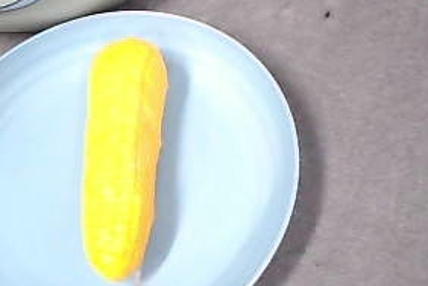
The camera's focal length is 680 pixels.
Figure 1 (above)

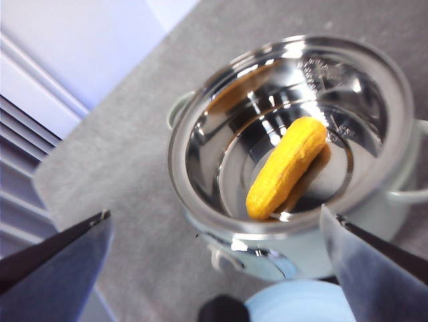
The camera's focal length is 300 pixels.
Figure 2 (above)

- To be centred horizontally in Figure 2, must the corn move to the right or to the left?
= left
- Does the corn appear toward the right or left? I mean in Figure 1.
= left
